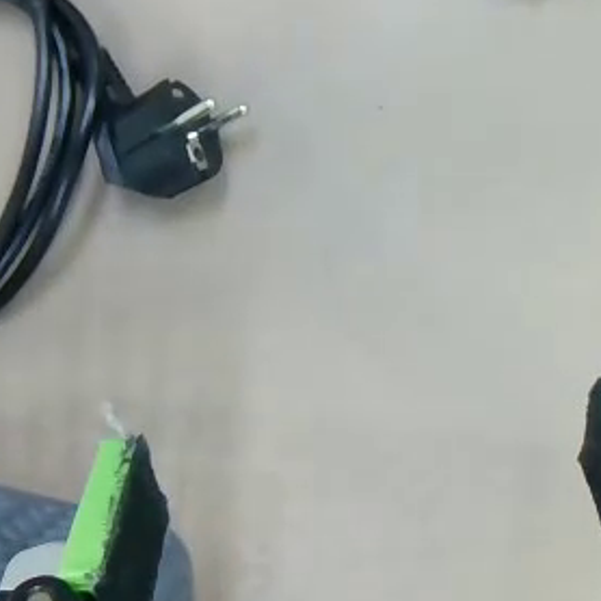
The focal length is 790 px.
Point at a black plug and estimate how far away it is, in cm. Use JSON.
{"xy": [158, 145], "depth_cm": 25.3}
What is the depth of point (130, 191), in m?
0.283
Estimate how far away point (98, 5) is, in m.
0.281
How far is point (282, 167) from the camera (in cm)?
28.0
